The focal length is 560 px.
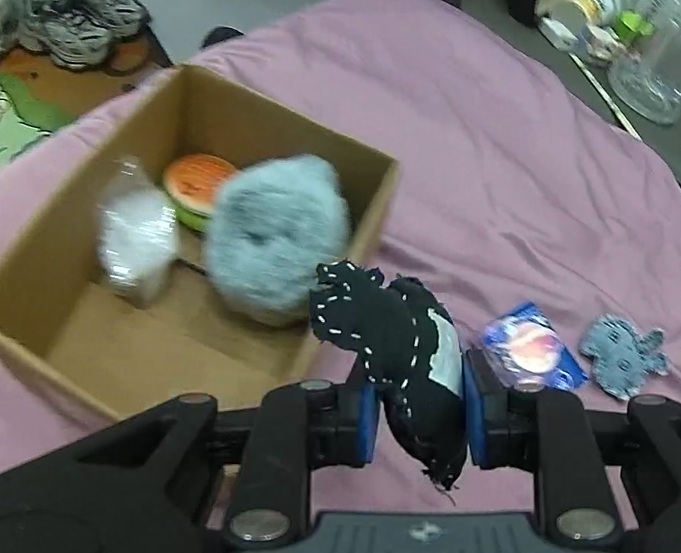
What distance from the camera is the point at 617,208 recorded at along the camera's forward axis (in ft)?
1.541

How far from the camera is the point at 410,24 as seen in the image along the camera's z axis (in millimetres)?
537

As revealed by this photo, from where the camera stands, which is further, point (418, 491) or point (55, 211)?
point (418, 491)

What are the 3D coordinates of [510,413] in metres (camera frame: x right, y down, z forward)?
(0.033, 0.027, 0.103)

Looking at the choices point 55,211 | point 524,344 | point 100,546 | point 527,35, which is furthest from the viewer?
point 527,35

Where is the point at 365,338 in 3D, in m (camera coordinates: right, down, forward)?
(0.006, 0.015, 0.135)

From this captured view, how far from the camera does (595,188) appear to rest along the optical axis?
47.2 cm

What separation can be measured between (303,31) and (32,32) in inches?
32.22

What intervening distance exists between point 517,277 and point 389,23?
0.303m

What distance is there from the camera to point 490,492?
1.027 ft

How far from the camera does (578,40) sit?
65.8cm

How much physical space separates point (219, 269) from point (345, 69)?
261mm

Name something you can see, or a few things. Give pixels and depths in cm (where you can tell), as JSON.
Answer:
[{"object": "blue packet", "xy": [527, 352], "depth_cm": 35.4}, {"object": "fluffy grey-blue plush", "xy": [273, 240], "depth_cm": 29.9}, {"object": "pink bedsheet", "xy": [504, 150], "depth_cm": 46.6}, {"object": "black stitched cloth toy", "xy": [407, 352], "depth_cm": 13.1}, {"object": "cardboard box", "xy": [56, 352], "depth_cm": 30.6}, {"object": "glass jar", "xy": [676, 60]}]

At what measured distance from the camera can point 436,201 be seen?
42.9 cm

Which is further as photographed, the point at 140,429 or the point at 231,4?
the point at 231,4

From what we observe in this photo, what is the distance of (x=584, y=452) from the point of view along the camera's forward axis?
7.6 centimetres

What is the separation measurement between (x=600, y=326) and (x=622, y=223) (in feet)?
0.435

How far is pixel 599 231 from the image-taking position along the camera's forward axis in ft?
1.470
